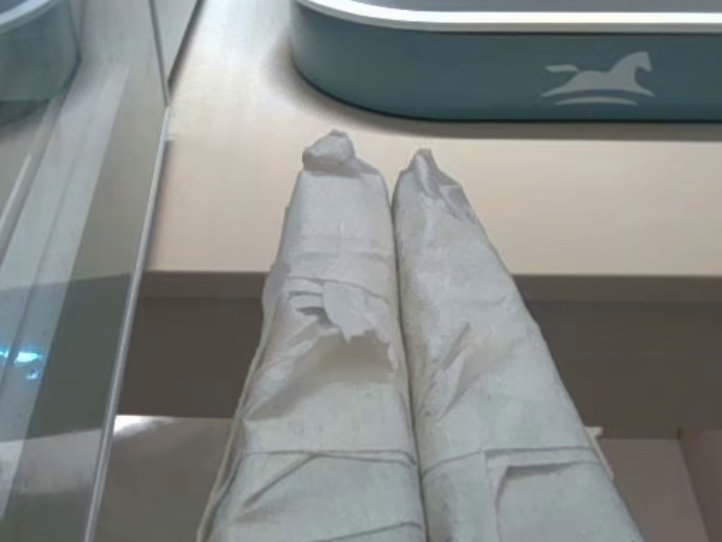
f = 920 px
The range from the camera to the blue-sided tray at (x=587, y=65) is 48.3 cm.
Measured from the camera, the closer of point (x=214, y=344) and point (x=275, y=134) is point (x=214, y=344).
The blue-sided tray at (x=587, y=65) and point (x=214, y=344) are 23.8 cm apart.
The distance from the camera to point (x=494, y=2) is 63.5 cm.
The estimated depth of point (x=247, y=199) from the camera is 45.0 cm.
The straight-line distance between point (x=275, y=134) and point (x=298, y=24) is 7.4 cm.
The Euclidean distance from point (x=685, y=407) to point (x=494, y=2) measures 31.3 cm.
